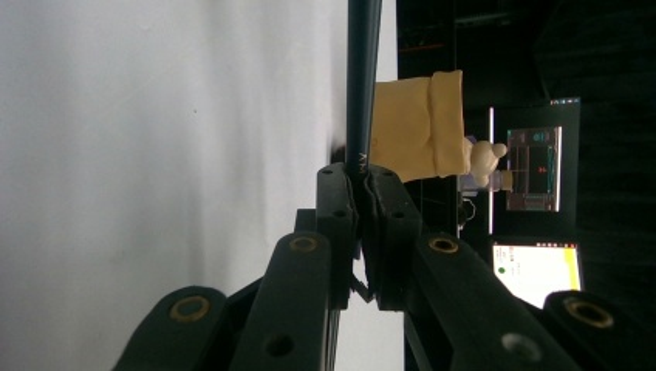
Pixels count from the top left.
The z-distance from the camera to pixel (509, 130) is 166.9 cm.
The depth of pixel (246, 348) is 4.6 cm.
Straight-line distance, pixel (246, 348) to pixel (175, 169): 6.7 cm.
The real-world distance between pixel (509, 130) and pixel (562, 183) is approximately 36.0 cm.
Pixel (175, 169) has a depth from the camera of 9.8 cm.
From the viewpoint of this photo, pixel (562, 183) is 163.9 cm away.
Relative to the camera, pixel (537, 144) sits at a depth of 164.7 cm.
